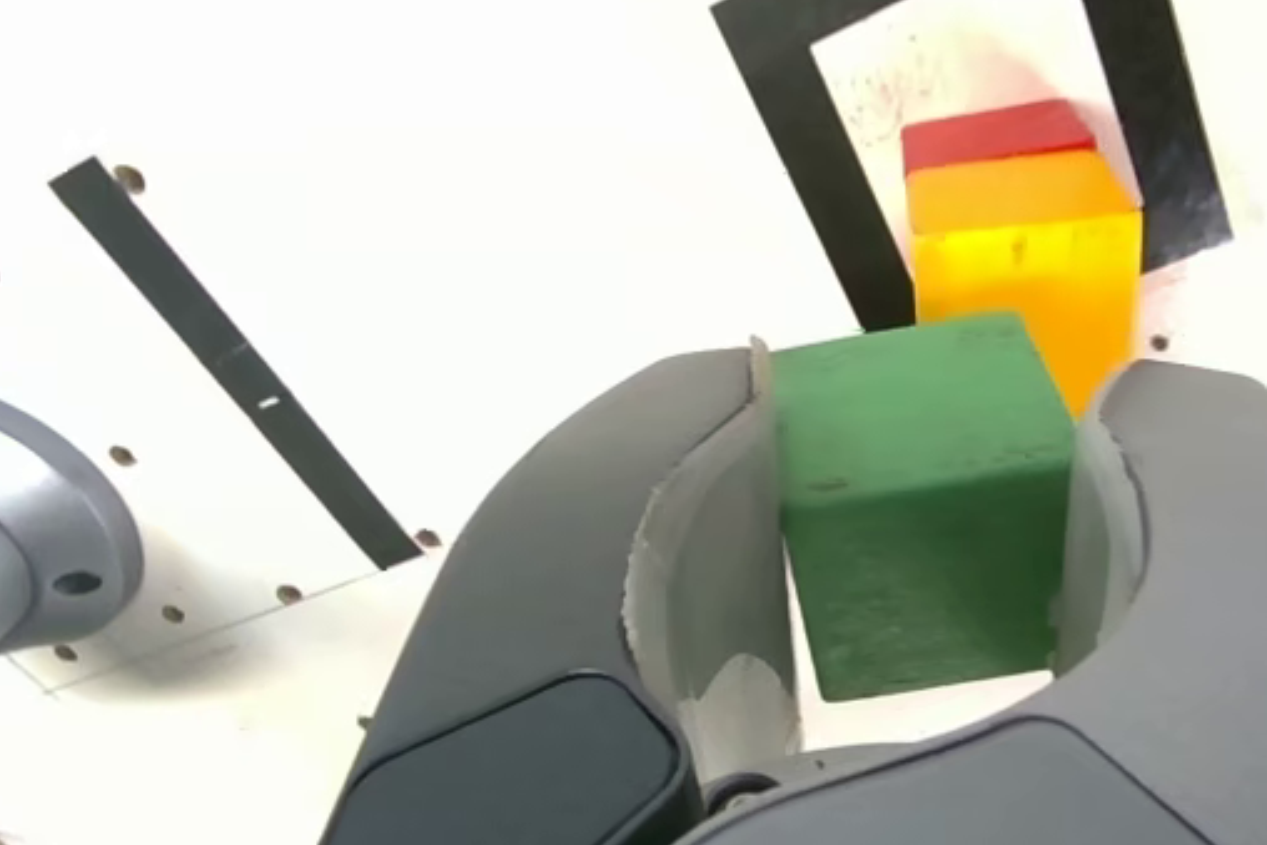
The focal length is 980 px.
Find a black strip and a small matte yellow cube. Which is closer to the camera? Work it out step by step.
Black strip: at (83, 188), depth ≈ 27.0 cm
Small matte yellow cube: at (1061, 275), depth ≈ 17.6 cm
Compare the depths: 17.6 < 27.0
Closer to the camera: small matte yellow cube
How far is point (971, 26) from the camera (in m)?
0.23
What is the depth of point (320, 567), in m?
0.34
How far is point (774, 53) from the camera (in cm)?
23.4
